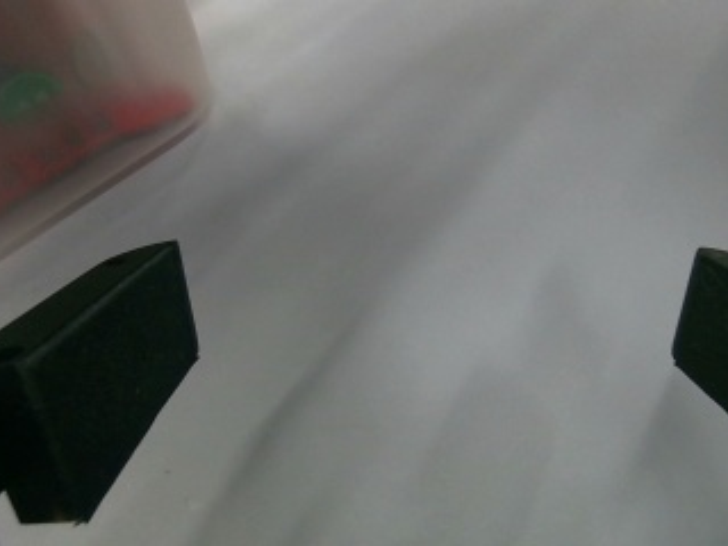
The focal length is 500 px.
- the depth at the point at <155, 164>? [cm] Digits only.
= 17.6
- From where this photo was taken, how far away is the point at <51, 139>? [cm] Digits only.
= 14.9
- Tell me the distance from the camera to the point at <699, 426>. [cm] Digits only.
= 11.4
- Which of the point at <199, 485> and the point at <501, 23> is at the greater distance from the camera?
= point at <501, 23>
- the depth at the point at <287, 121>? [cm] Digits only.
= 18.2
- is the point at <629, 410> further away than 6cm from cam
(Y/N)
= Y.
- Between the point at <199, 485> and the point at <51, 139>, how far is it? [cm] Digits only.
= 10.6
